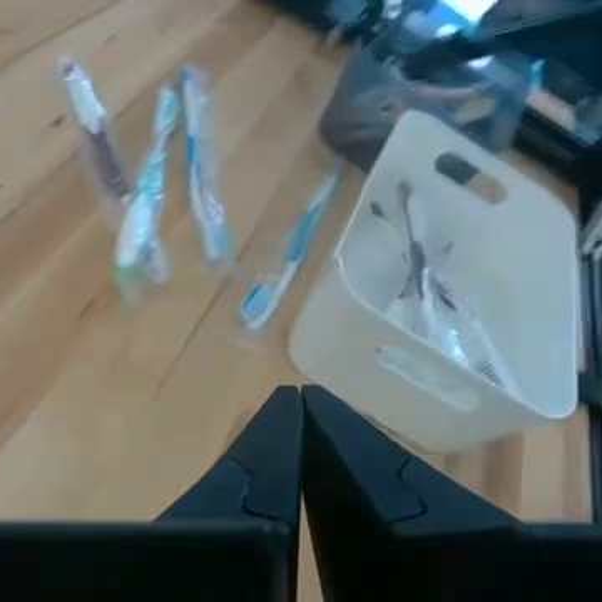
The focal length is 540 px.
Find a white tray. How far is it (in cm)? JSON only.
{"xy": [522, 218], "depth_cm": 38.6}
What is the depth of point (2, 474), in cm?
23.0
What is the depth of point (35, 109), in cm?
35.2
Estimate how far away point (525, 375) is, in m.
0.302
